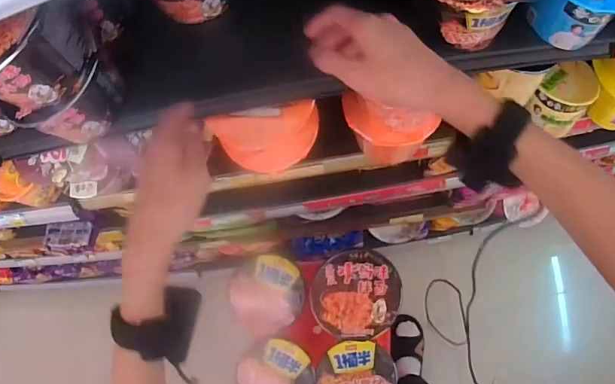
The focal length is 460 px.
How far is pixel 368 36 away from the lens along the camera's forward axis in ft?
1.18

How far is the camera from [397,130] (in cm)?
61.7

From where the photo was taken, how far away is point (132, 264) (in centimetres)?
33.6

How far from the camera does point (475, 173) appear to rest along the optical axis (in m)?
0.33

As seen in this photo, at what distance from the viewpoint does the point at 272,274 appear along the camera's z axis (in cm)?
83.1

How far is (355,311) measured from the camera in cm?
71.4

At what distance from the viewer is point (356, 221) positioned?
1.20 meters
